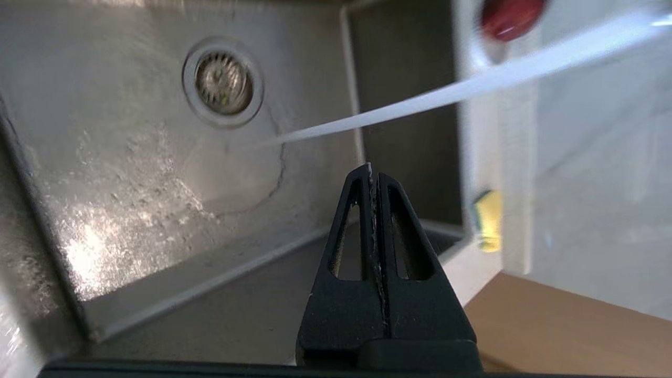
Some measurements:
- Find the distance between the yellow sponge seen at (487, 218) and point (280, 85). I need it in centimetres.
= 38.6
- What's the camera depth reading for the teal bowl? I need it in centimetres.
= Not in this picture.
